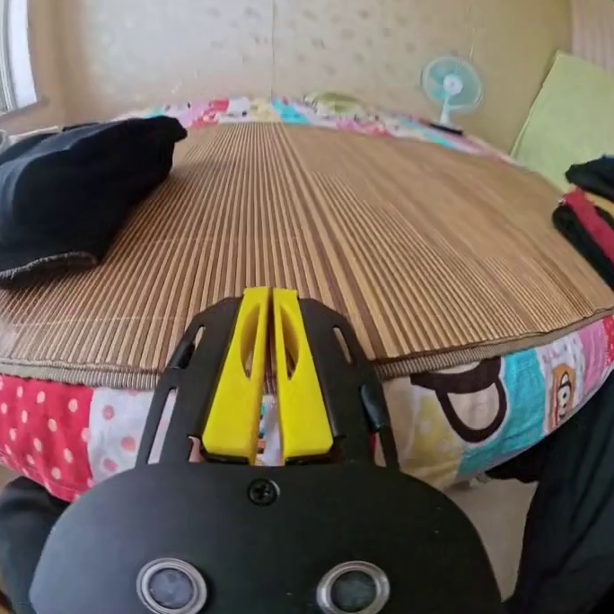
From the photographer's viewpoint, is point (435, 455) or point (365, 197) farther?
point (365, 197)

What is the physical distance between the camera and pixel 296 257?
0.23m

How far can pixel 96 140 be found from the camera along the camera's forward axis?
190 millimetres

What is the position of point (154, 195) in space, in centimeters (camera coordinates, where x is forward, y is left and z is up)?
(29.2, 21.1, 15.7)

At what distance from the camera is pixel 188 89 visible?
3.305 ft

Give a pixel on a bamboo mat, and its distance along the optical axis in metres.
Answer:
(344, 232), 0.260 metres

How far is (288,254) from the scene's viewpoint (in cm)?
22.6

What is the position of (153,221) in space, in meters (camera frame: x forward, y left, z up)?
(0.245, 0.175, 0.098)

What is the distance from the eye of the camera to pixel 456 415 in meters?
0.15

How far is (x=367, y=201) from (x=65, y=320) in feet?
1.21

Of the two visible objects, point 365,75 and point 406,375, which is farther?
point 365,75

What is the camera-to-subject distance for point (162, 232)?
22.9 cm

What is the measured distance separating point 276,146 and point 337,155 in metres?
0.13

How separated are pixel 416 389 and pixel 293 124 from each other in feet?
2.77

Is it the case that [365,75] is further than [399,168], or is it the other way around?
[365,75]

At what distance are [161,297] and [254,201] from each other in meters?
0.18

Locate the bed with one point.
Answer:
[47, 421]

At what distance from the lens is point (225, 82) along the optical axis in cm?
102.6

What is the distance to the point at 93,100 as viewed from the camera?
86.6 centimetres
